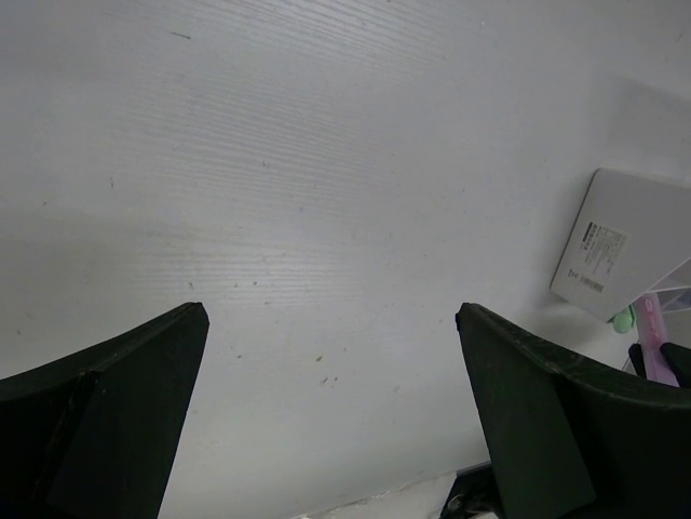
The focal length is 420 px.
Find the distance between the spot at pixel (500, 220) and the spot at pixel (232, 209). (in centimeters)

24.8 centimeters

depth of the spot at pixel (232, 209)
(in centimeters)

27.0 centimeters

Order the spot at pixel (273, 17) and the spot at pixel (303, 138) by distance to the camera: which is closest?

the spot at pixel (273, 17)

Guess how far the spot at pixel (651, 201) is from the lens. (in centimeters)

38.4 centimeters

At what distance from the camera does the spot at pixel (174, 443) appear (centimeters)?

12.4 centimeters

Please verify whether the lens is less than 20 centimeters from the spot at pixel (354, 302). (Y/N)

N

